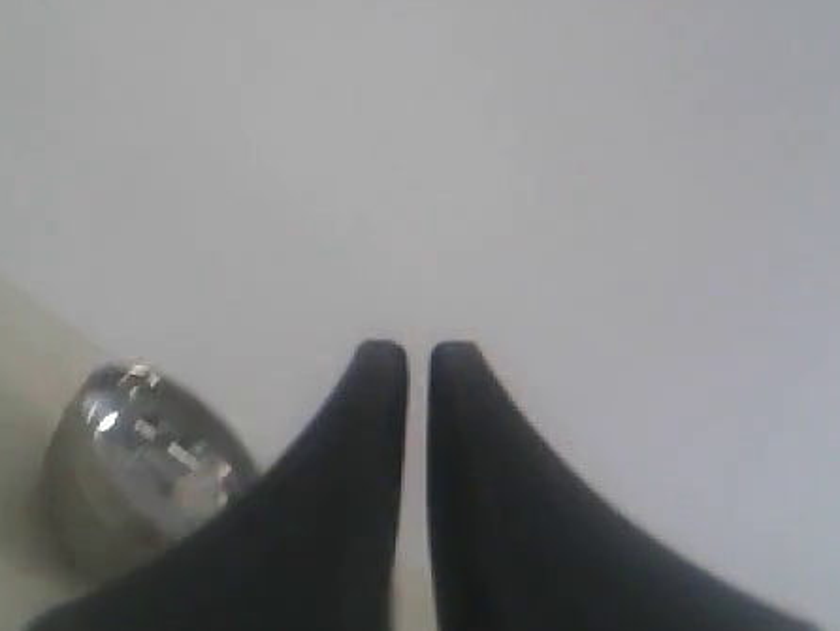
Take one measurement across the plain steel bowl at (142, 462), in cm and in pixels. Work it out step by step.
Actual size ~ 10.6 cm
Edge pixels: (52, 520), (204, 406)
Apparent size = sqrt((204 - 52)**2 + (520 - 406)**2) = 190 px
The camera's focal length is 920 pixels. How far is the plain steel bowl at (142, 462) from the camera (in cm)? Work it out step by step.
Distance = focal length * actual size / apparent size = 920 * 10.6 / 190 = 51.3 cm
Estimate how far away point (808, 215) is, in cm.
69.9
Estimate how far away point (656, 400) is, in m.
0.738
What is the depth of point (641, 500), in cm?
76.4
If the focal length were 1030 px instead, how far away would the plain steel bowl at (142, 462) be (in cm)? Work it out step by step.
Distance = focal length * actual size / apparent size = 1030 * 10.6 / 190 = 57.5 cm
